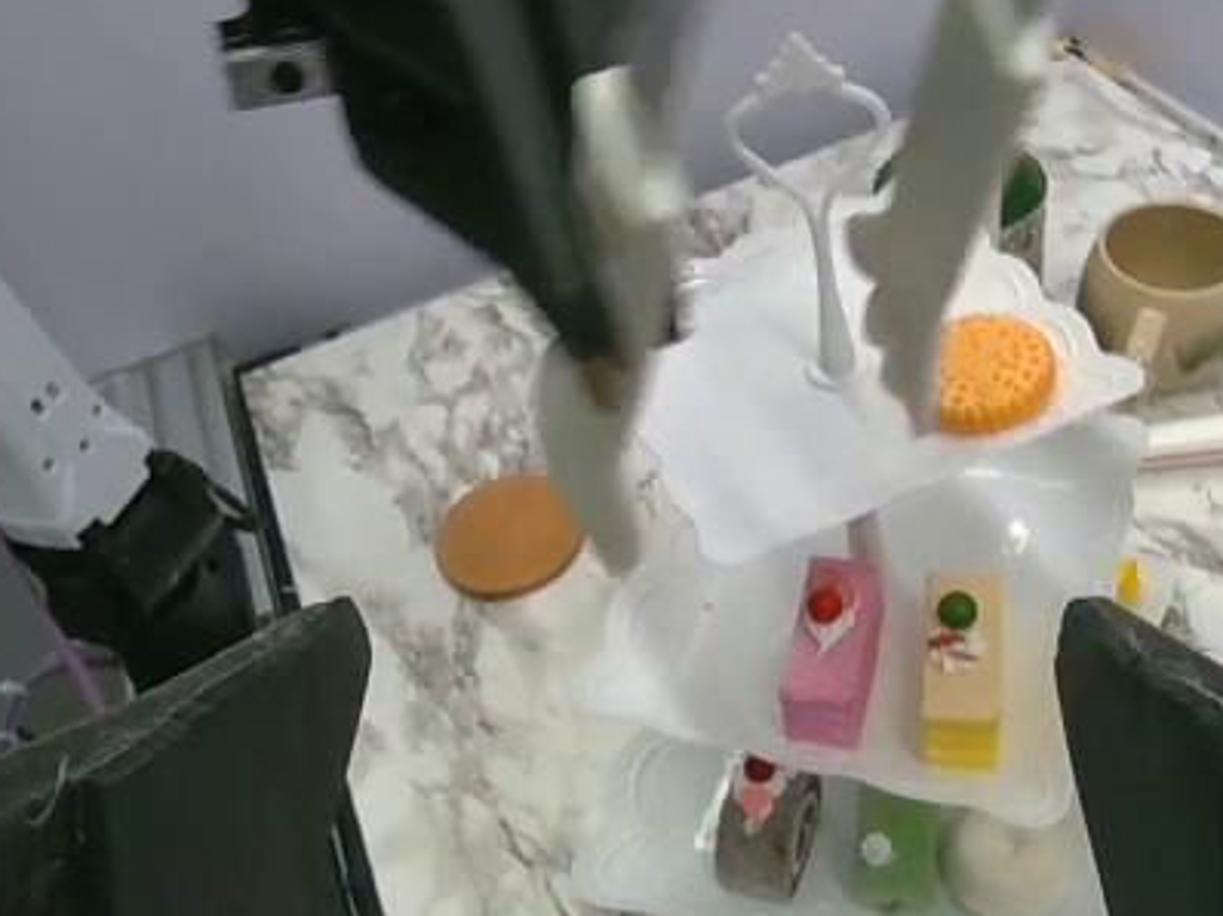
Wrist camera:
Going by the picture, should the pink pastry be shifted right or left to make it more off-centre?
Right.

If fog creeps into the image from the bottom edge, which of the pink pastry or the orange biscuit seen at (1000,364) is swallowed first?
The pink pastry.

